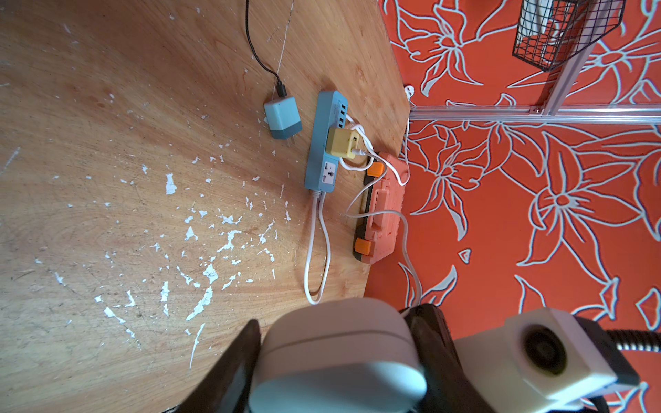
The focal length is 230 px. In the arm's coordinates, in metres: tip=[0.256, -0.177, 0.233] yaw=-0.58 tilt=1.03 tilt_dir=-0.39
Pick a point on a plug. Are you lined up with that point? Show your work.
Plug: pixel (343, 138)
Spot straight below the gripper: (124, 221)
Offset right in the image ≈ 0.265 m
Offset up in the image ≈ 0.052 m
Image right, in the arm's axes = (cos(yaw), sin(yaw)) = (cos(-0.58), sin(-0.58)) = (0.836, -0.548)
Image up, in the arm's axes = (-sin(yaw), cos(yaw)) = (0.548, 0.836)
Move = offset right × image right + offset up × image up = 0.265 × (0.836, -0.548) + 0.052 × (0.548, 0.836) = (0.250, -0.102) m
New position = tip + move = (0.256, -0.177) + (0.250, -0.102) = (0.506, -0.279) m
Length of the move = √(0.250² + (-0.102)²) = 0.270 m
Lined up (within 0.02 m)? 0.270 ≥ 0.02, so no
